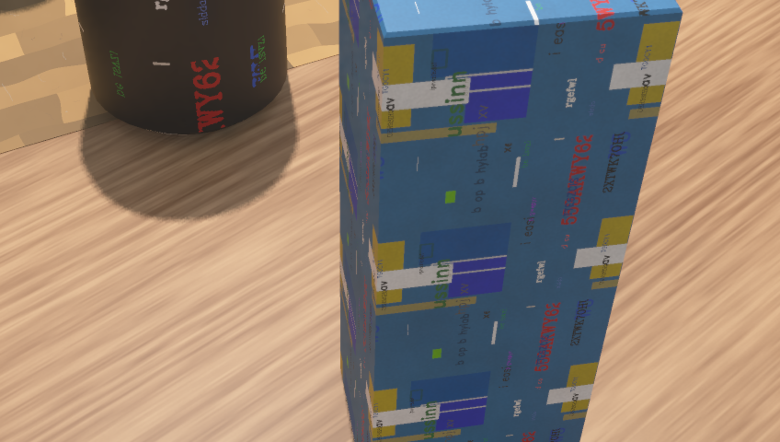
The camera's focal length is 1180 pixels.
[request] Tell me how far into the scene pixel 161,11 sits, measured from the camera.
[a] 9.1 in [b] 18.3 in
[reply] b
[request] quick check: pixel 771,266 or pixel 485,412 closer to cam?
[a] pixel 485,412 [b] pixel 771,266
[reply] a
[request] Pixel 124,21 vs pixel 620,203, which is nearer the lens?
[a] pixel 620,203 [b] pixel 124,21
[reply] a
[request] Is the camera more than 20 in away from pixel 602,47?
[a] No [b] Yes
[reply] a
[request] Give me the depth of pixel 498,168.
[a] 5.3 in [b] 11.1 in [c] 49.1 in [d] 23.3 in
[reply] b
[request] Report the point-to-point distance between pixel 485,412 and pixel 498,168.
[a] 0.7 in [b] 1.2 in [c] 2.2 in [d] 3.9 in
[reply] d
